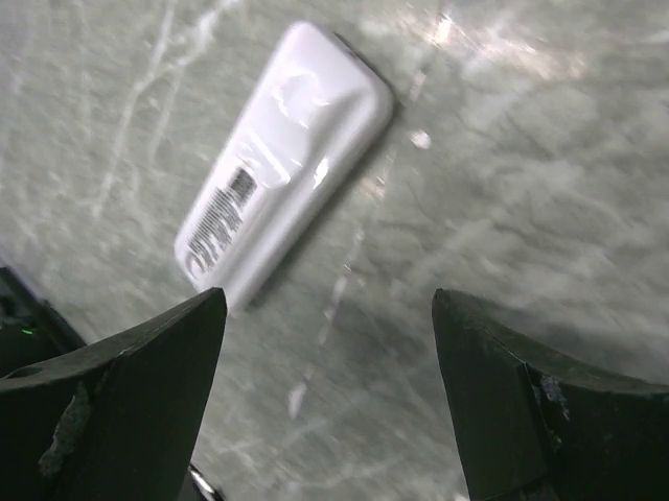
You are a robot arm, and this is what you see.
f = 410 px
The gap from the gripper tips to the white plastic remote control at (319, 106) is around 0.068 m.
